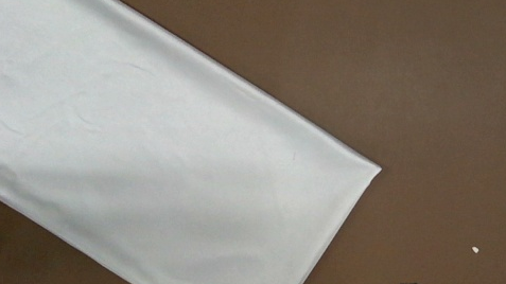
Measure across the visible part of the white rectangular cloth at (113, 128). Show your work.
True span ≈ 34.7 cm
Endpoints: (48, 229), (174, 36)
Span in pixels = √((174 - 48)² + (229 - 36)²) = 230 px
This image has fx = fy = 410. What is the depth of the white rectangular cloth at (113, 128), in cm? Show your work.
Distance = focal length × true span / span in pixels = 410 × 34.7 / 230 = 61.9 cm
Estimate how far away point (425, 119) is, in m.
0.606
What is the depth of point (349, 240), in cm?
61.3
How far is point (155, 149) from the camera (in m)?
0.611
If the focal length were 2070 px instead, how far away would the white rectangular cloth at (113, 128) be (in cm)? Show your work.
Distance = focal length × true span / span in pixels = 2070 × 34.7 / 230 = 312.3 cm
